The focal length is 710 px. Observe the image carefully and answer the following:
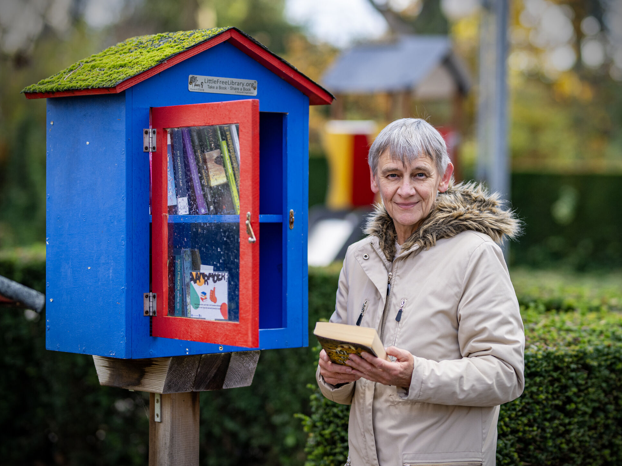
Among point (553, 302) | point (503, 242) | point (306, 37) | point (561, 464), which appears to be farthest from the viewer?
point (306, 37)

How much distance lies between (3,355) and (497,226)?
428 cm

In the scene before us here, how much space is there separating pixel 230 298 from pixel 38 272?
3.52 meters

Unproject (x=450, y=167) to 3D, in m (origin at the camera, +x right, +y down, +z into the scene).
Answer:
(0.49, -0.23, 2.49)

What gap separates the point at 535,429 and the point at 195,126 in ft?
6.50

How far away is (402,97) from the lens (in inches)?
505

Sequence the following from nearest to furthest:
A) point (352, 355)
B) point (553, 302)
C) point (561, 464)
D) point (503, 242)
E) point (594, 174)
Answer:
point (352, 355) → point (503, 242) → point (561, 464) → point (553, 302) → point (594, 174)

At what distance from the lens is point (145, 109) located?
261 centimetres

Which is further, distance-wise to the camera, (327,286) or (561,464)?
(327,286)

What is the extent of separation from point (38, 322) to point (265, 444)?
6.41 feet

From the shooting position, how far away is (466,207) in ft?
7.96

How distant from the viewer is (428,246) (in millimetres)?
2340

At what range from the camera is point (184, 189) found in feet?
8.36

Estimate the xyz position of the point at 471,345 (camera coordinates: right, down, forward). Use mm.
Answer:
(495, 347, 2168)

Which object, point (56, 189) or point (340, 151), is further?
point (340, 151)

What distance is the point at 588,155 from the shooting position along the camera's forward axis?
91.5 ft

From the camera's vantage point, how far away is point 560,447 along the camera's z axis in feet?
10.6

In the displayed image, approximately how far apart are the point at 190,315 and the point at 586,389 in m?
1.96

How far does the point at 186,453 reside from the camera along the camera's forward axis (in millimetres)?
2907

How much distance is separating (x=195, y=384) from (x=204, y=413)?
2.72 meters

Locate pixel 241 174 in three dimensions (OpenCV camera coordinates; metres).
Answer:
(-0.22, -0.19, 2.25)

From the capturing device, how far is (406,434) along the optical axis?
7.35 ft

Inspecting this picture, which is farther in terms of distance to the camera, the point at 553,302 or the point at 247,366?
the point at 553,302
